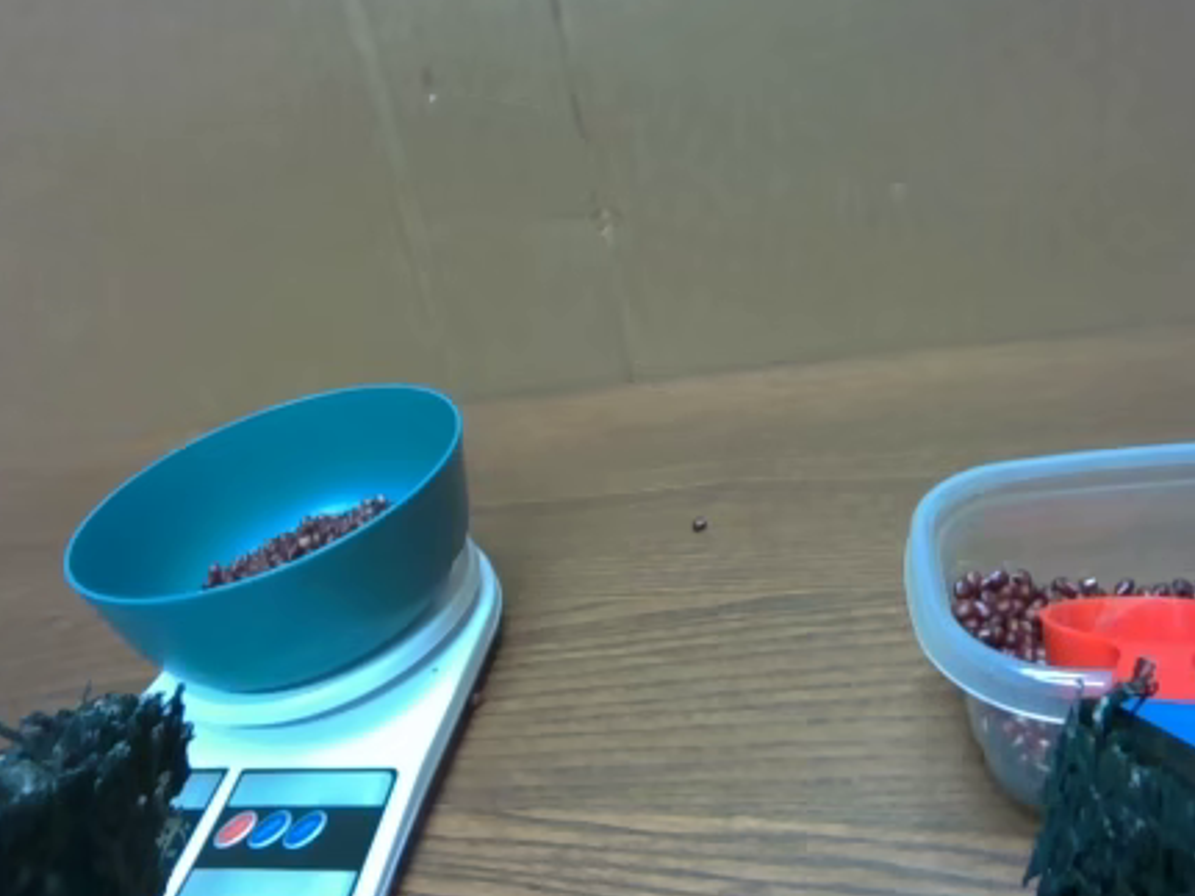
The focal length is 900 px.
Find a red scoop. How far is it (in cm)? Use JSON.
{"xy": [1102, 647], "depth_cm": 25.3}
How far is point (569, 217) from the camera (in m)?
0.614
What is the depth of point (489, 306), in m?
0.656
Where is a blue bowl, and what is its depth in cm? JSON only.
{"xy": [270, 633], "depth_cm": 32.3}
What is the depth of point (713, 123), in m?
0.566
